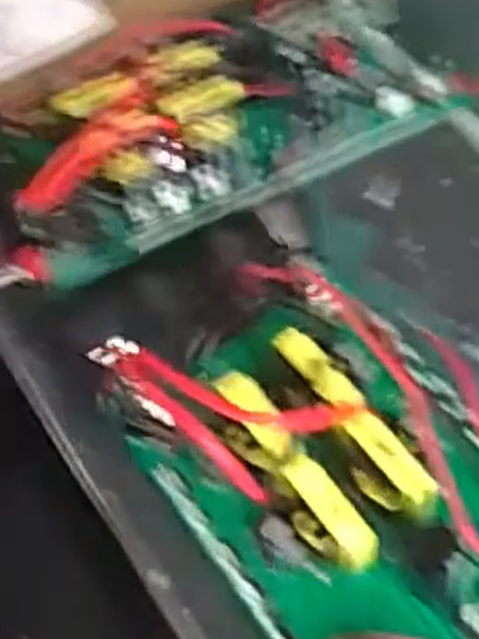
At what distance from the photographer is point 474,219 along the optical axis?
471mm

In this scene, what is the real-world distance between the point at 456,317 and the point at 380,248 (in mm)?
58

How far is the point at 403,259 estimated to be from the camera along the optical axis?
473 millimetres

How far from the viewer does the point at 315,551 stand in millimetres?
385

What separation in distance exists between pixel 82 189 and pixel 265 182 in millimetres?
97

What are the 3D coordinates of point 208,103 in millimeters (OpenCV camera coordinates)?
(-16, -116, 491)

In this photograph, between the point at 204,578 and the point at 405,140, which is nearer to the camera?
the point at 204,578

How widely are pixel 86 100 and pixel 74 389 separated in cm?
15.7

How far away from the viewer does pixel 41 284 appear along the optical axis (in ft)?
1.58

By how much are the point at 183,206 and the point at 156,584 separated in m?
0.20

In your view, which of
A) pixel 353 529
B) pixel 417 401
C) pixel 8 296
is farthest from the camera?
pixel 8 296

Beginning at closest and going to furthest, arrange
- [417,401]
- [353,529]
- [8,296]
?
[353,529], [417,401], [8,296]

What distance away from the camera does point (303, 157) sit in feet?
1.65

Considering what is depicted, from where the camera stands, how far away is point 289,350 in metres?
0.40

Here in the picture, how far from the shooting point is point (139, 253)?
1.619ft

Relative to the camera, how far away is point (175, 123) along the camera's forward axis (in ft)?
1.58

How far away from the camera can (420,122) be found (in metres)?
0.52

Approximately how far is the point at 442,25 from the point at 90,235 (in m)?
0.31

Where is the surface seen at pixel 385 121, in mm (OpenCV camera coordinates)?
(85, -115, 522)

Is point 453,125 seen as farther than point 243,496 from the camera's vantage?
Yes

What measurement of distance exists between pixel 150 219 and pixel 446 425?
0.633ft

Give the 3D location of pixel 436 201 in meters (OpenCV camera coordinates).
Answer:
(0.105, -0.063, 0.479)

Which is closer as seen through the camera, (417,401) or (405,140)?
(417,401)
